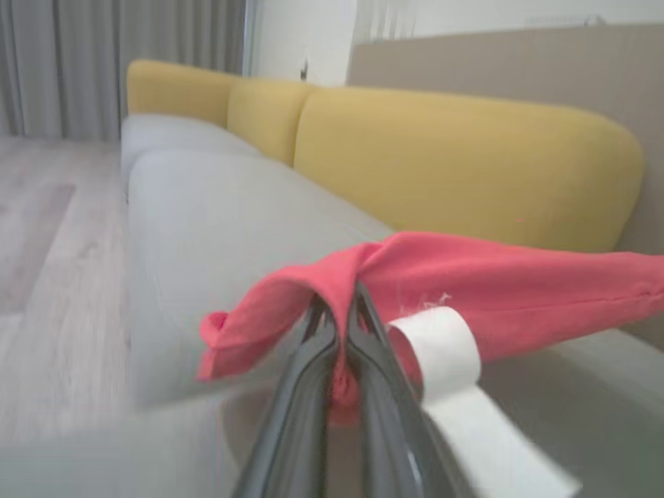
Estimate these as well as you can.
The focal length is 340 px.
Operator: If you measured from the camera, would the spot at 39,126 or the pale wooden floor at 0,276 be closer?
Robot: pale wooden floor at 0,276
